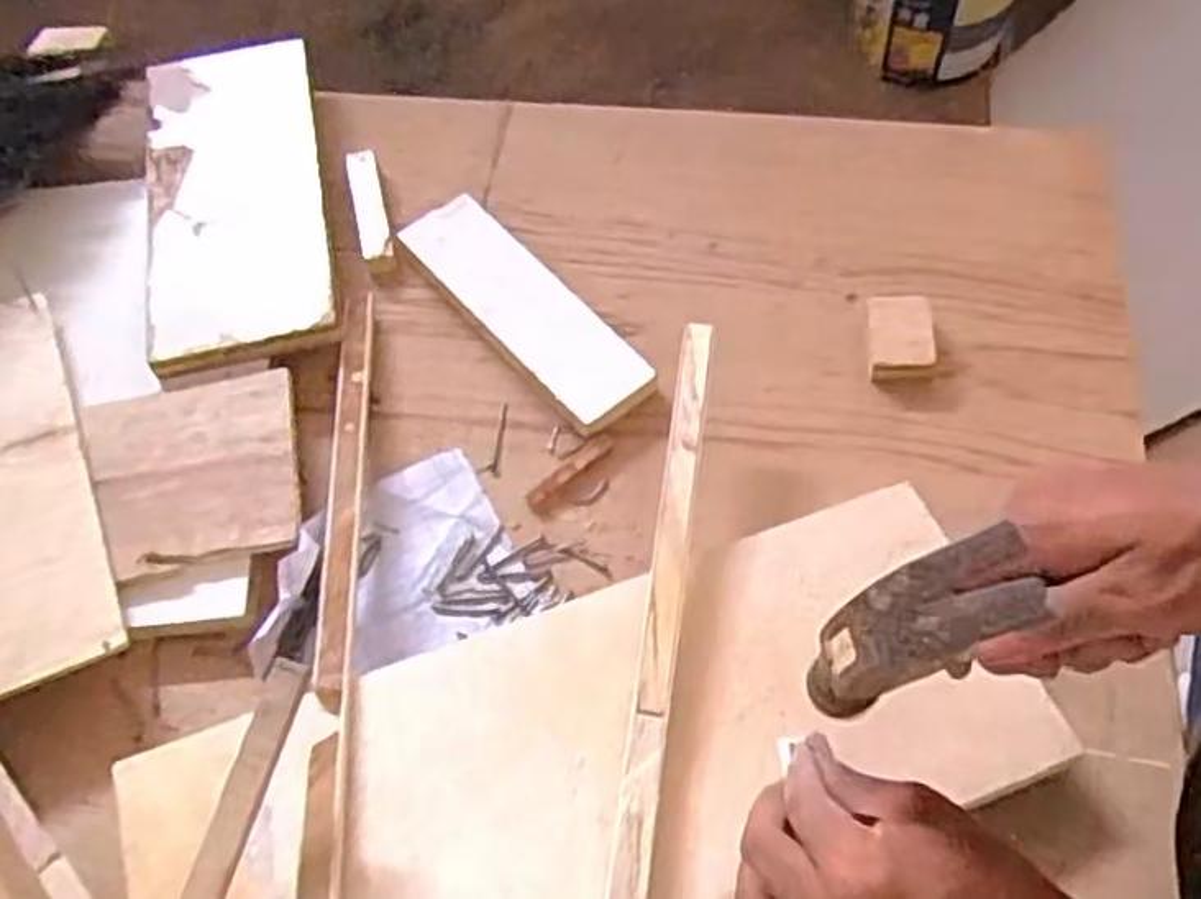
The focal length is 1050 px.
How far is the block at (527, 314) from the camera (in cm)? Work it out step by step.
Opposite edges: (429, 211), (628, 411)
True span ≈ 18.5 cm
Span in pixels = sqrt((628 - 429)^2 + (411 - 211)^2) = 282 px
Depth = focal length * true span / span in pixels = 1050 * 18.5 / 282 = 68.9 cm
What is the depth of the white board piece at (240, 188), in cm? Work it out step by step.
Opposite edges: (208, 53), (247, 360)
True span ≈ 21.4 cm
Span in pixels = sqrt((247 - 208)^2 + (360 - 53)^2) = 309 px
Depth = focal length * true span / span in pixels = 1050 * 21.4 / 309 = 72.7 cm
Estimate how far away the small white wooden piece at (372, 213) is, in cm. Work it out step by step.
Opposite edges: (359, 151), (379, 260)
True span ≈ 7.9 cm
Span in pixels = sqrt((379 - 359)^2 + (260 - 151)^2) = 111 px
Depth = focal length * true span / span in pixels = 1050 * 7.9 / 111 = 74.7 cm
